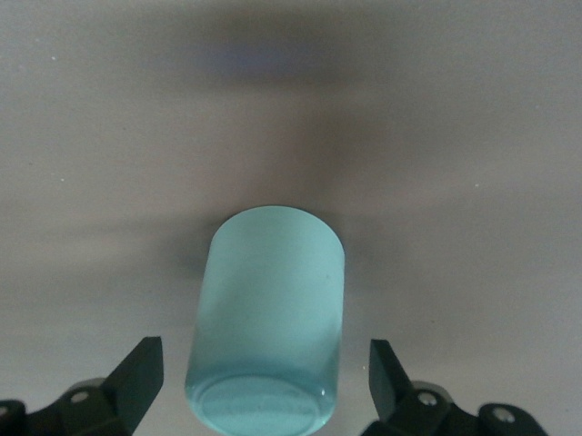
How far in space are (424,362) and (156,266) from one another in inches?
7.37

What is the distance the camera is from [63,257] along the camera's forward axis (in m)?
0.198

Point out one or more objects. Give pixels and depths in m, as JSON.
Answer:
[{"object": "pale grey-green cup", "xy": [268, 300], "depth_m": 0.135}]

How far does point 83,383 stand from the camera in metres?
0.110

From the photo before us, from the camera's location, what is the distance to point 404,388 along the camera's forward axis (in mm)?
113

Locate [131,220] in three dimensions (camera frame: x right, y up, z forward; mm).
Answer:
(-85, 0, 183)

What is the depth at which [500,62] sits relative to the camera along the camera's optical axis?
0.138 m

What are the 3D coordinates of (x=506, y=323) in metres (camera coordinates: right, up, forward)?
(0.134, -0.065, 0.218)

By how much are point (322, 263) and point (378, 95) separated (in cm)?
7.7

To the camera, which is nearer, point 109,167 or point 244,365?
point 244,365

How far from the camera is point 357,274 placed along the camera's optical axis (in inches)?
7.87

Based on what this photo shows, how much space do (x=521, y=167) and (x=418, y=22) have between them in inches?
3.27

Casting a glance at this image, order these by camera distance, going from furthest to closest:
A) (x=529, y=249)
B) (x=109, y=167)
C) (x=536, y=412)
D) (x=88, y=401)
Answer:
1. (x=536, y=412)
2. (x=529, y=249)
3. (x=109, y=167)
4. (x=88, y=401)

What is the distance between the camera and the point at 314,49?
5.41 inches

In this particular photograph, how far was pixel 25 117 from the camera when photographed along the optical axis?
0.507ft

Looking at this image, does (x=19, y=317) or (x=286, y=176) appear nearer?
(x=286, y=176)

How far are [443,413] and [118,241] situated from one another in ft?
0.561

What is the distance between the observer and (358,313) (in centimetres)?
21.7
